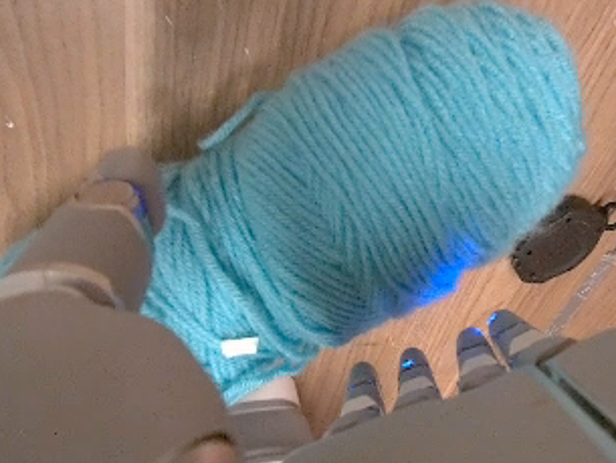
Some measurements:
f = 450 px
Estimate how far point (x=443, y=13) lies from the yarn at (x=366, y=182) in the physical scene. Measure in centimetres. Answer: 6.3 centimetres
Estimate how far point (x=461, y=182) lies from point (x=415, y=273) in the physical scene. Measure in centimetres. Answer: 3.6 centimetres
Estimate how far point (x=376, y=41) lies from point (x=322, y=290) in the physical scene. Measure in centimetres. Answer: 8.7 centimetres
Estimate how far point (x=310, y=229) lies from point (x=453, y=245) in the physical scene. Measure in centimetres. Answer: 5.5 centimetres
Determine whether the yarn at (x=366, y=182) is positioned at a distance of less than 28 centimetres from the camera. Answer: yes
What is the distance between the camera and point (x=415, y=273) (centimetres)? Answer: 17.1 centimetres
